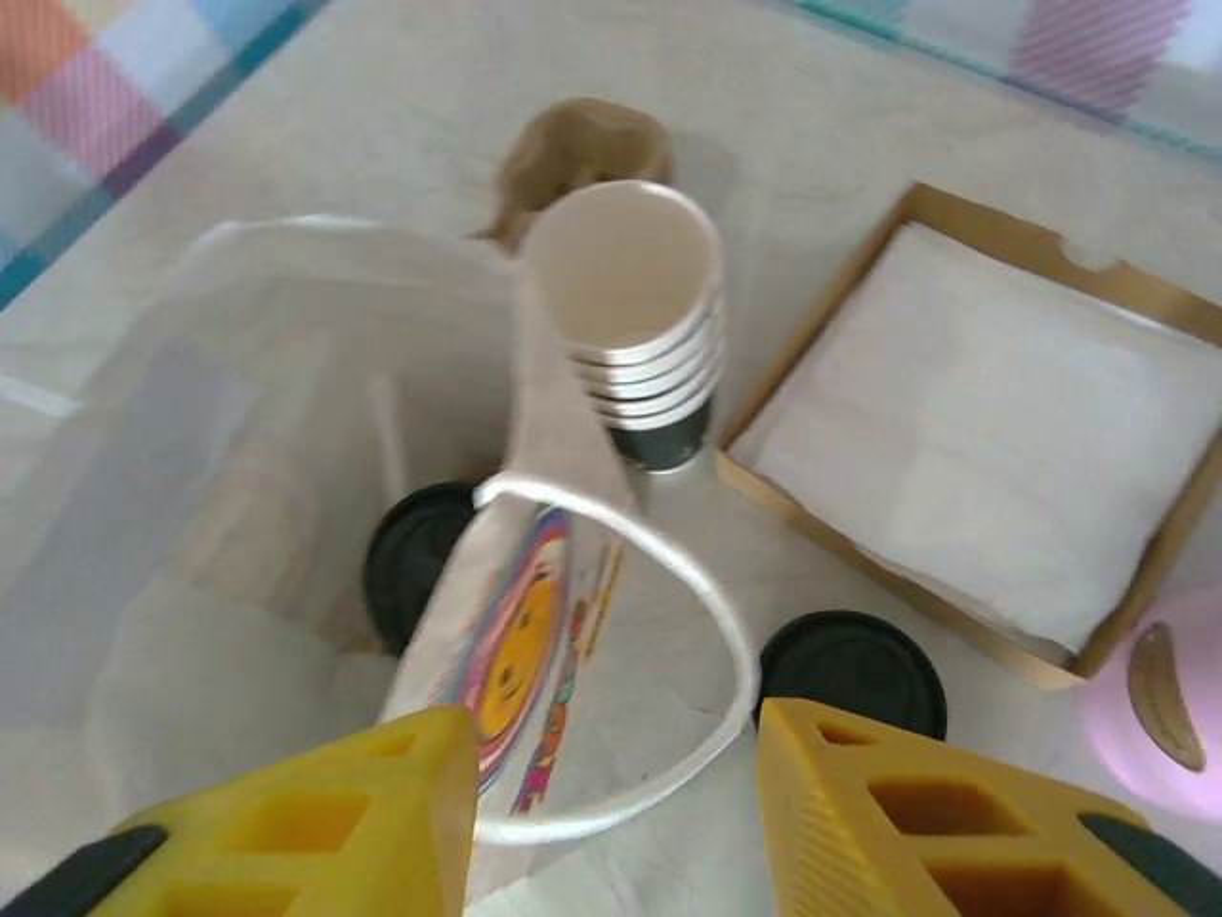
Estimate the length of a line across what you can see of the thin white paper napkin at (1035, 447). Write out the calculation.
Physical size ≈ 19.7 cm
Endpoints: (828, 328), (1161, 519)
Size in the image = √((1161 − 828)² + (519 − 328)²) = 384 px
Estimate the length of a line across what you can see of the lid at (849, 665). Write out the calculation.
Physical size ≈ 7.9 cm
Endpoints: (765, 648), (939, 684)
Size in the image = √((939 − 765)² + (684 − 648)²) = 178 px
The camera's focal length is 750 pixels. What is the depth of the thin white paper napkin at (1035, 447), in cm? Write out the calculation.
Distance = focal length × physical size ÷ size in the image = 750 × 19.7 ÷ 384 = 38.5 cm
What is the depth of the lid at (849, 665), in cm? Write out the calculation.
Distance = focal length × physical size ÷ size in the image = 750 × 7.9 ÷ 178 = 33.3 cm
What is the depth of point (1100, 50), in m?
0.497
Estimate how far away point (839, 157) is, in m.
0.538
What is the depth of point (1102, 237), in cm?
47.8
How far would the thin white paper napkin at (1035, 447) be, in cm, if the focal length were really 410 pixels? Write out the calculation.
Distance = focal length × physical size ÷ size in the image = 410 × 19.7 ÷ 384 = 21.0 cm
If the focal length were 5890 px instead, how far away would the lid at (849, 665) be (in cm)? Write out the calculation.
Distance = focal length × physical size ÷ size in the image = 5890 × 7.9 ÷ 178 = 261.4 cm
